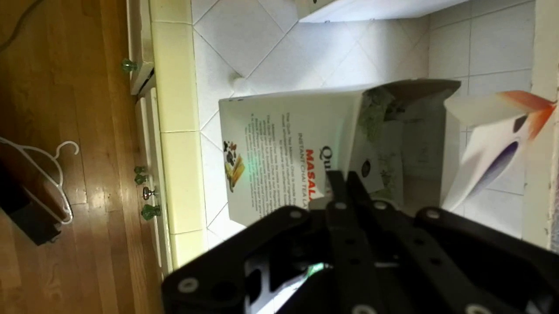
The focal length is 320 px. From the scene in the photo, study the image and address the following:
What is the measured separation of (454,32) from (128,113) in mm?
1139

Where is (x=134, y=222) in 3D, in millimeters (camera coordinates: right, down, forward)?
(-603, 264, 1314)

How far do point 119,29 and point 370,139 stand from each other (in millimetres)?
1341

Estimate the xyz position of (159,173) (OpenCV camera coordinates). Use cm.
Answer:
(-20.7, 2.5, 54.0)

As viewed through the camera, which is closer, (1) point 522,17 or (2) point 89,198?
(1) point 522,17

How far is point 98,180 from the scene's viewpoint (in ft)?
4.082

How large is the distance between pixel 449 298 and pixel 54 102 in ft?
4.603

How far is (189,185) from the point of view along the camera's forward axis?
48.8 cm

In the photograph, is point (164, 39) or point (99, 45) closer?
point (164, 39)

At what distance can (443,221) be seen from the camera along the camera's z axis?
0.115 m

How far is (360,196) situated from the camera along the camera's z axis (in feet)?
0.453

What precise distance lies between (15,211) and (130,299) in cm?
55.4

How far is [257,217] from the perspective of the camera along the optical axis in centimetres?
23.0

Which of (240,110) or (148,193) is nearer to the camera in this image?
(240,110)

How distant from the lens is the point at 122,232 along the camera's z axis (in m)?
1.298

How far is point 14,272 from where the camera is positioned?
115.2 centimetres

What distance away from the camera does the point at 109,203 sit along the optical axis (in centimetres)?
126.9

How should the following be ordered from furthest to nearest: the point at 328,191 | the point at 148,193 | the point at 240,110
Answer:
the point at 148,193
the point at 240,110
the point at 328,191

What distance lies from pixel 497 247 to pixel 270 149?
5.26 inches

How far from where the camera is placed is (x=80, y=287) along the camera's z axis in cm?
125.6

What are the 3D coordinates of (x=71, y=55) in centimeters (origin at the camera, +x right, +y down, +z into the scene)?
(-76.5, -37.5, 116.8)

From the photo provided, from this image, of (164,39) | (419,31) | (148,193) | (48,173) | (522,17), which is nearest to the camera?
(164,39)

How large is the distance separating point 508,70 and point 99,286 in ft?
4.916
